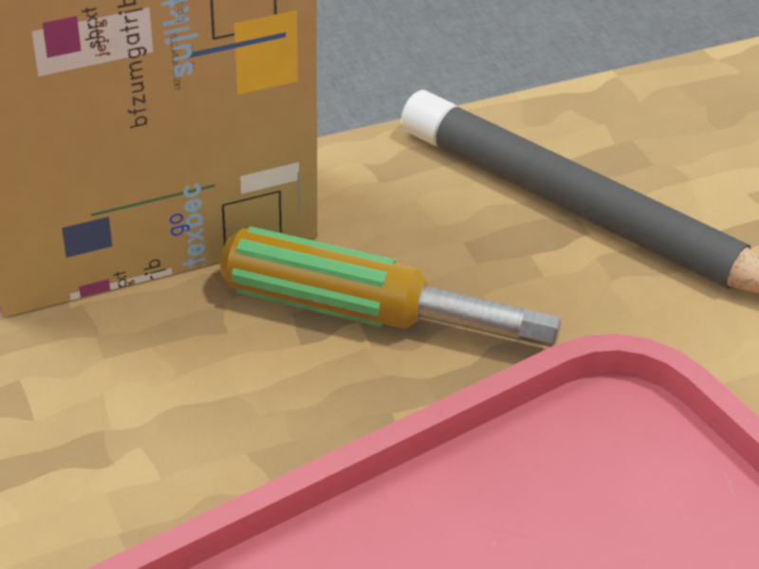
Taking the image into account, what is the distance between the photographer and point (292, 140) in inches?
18.20

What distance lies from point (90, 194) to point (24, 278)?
0.104 ft

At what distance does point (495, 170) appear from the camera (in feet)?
1.665

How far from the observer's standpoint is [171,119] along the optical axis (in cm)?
44.0

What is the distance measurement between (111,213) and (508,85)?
1.449 m

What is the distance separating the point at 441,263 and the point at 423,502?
0.307ft

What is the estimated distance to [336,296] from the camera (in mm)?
455

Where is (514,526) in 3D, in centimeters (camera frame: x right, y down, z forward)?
(3.4, 6.0, 40.9)

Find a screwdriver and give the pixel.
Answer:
(364, 287)

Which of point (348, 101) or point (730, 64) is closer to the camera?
point (730, 64)

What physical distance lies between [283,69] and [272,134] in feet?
0.070

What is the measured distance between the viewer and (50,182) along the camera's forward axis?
43.8cm

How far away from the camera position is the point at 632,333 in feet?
1.525

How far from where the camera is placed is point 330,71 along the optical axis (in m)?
1.883

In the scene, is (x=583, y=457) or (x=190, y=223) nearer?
(x=583, y=457)

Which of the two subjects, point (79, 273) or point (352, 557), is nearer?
point (352, 557)

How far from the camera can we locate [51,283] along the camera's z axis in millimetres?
461

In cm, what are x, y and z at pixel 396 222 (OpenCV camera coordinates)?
(0.5, -1.9, 49.8)
